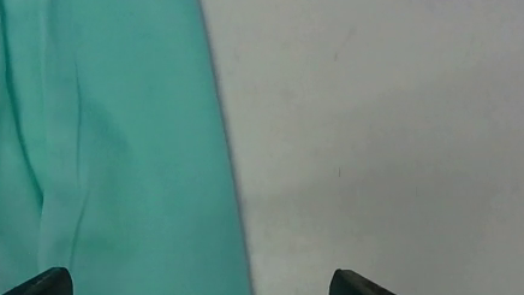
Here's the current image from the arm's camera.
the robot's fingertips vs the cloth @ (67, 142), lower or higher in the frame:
lower
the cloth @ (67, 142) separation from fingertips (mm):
184
